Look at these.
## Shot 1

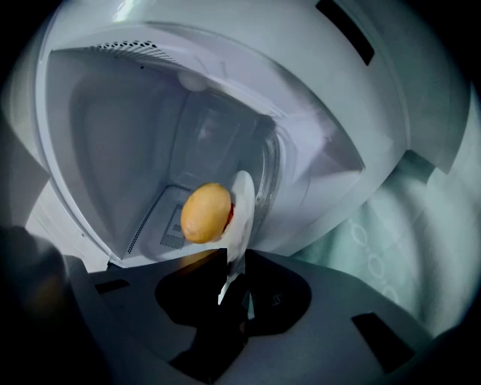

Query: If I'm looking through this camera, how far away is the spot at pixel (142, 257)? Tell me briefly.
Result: The spot at pixel (142, 257) sits about 163mm away.
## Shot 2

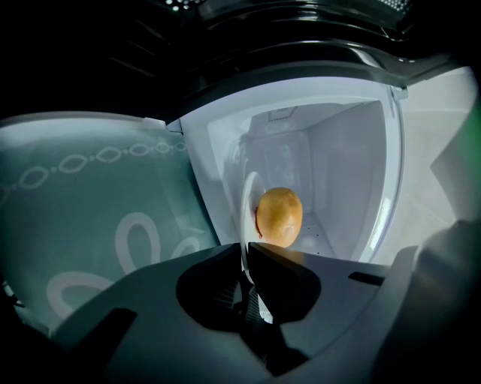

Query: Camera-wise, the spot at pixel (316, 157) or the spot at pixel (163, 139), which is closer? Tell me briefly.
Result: The spot at pixel (163, 139) is nearer.
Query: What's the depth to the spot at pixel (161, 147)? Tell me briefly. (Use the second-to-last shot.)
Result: I'd say 220mm.
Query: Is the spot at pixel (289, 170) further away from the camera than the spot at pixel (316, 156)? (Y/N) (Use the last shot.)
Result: Y
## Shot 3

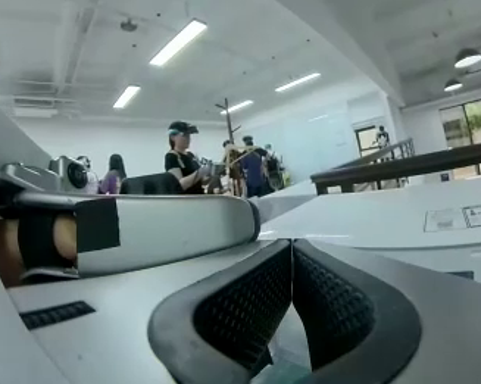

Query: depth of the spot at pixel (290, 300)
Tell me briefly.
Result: Maybe 116mm.
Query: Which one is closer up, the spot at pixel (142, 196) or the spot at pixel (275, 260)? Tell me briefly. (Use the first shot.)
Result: Should be the spot at pixel (275, 260).
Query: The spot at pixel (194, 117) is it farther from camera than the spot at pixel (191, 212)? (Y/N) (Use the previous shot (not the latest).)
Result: N
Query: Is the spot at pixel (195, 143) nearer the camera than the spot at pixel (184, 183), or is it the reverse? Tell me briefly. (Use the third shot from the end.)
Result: The nearer one is the spot at pixel (195, 143).
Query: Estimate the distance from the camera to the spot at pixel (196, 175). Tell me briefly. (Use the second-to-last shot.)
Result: The camera is 112mm from the spot at pixel (196, 175).
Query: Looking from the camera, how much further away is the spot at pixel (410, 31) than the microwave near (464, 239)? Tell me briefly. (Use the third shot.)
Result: 2542mm.
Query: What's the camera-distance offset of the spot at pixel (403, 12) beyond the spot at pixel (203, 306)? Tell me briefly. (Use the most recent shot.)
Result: I'd say 2215mm.
